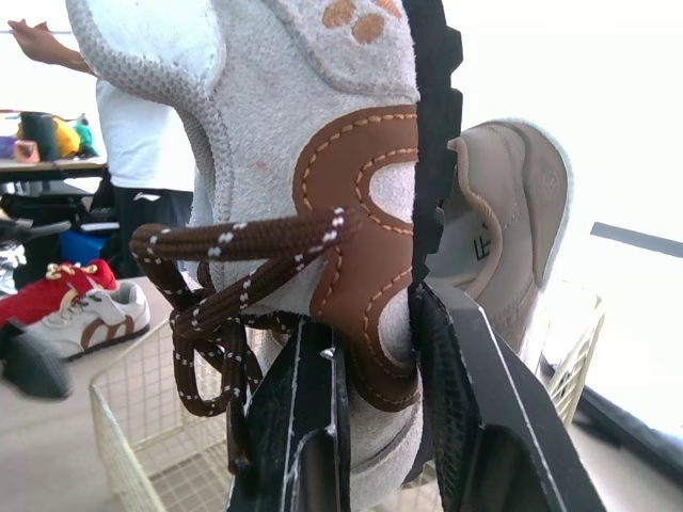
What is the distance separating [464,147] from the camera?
19.3 centimetres

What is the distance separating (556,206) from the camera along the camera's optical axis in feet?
0.637

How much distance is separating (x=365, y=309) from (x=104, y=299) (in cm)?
52.2

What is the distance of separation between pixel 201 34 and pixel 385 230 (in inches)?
1.79

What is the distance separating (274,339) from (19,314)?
1.902 feet

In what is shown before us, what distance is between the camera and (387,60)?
2.89 inches

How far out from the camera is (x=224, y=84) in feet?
0.228

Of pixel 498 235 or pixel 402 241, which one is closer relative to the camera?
pixel 402 241

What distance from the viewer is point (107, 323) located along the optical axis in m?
0.499

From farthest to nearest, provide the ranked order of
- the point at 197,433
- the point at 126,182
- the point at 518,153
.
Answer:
the point at 126,182 > the point at 197,433 > the point at 518,153

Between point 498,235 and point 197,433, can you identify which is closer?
point 498,235

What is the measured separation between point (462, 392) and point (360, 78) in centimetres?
5.4

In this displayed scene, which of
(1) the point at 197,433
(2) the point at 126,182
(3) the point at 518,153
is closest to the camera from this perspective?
(3) the point at 518,153

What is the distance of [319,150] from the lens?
7.2 centimetres

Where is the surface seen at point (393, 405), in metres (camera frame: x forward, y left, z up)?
(0.088, -0.010, -0.032)

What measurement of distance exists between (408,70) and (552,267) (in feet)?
0.510

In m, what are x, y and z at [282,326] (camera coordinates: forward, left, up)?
(0.081, 0.012, -0.014)

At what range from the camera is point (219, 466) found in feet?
1.179

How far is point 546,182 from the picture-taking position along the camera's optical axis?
19.1 cm

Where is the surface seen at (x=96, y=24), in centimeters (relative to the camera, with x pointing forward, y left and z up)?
(6.6, 4.0, 3.7)

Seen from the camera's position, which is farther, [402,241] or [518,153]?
[518,153]

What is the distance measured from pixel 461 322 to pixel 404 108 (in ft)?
0.129

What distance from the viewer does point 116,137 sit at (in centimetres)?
100.0
